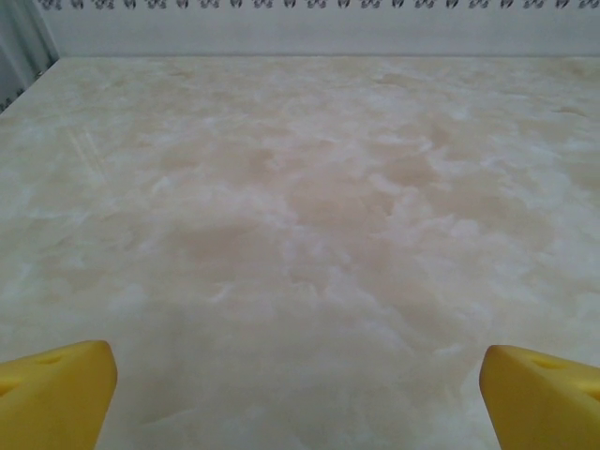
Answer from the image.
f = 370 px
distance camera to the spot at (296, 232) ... 22.8 centimeters
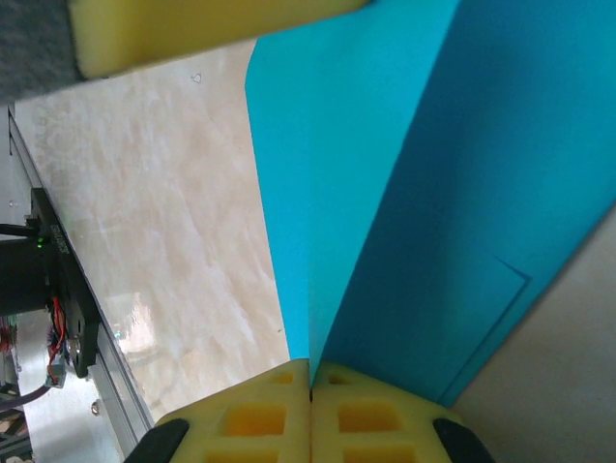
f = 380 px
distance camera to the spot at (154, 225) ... 17.8 centimeters
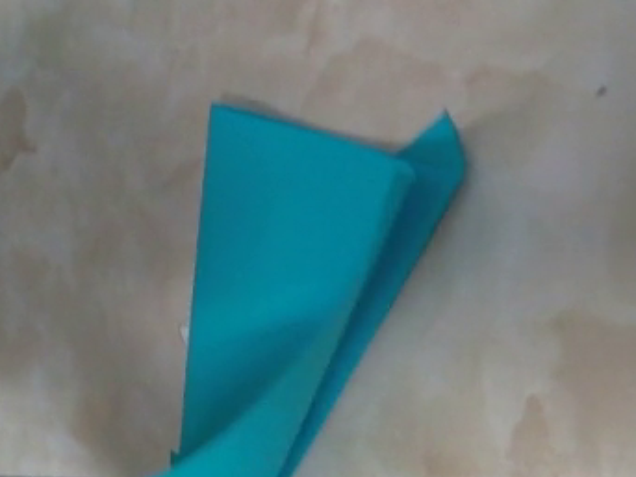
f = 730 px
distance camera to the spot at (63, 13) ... 25.5 centimeters
